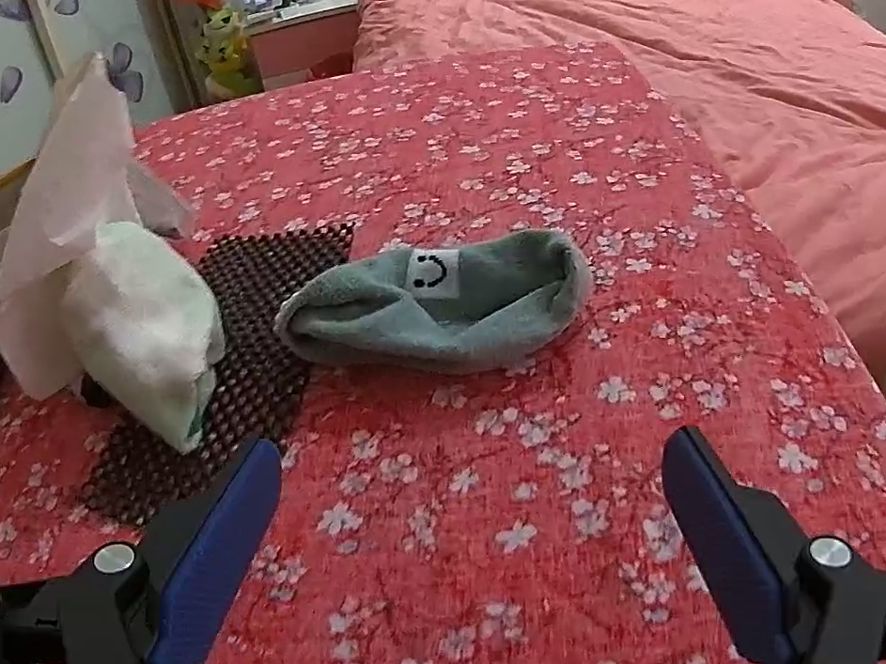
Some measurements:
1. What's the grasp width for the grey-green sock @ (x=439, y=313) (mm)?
Best guess: 43 millimeters.
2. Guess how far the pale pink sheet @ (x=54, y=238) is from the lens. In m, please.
It's about 0.151 meters away.
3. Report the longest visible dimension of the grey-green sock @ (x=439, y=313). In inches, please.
Around 4.2 inches, longest side.
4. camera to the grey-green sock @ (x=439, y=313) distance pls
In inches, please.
About 7.8 inches.
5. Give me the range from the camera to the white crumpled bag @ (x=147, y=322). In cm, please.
I'd say 16.9 centimeters.
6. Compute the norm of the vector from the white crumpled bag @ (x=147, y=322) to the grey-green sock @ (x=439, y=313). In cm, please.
About 9.9 centimeters, straight-line.
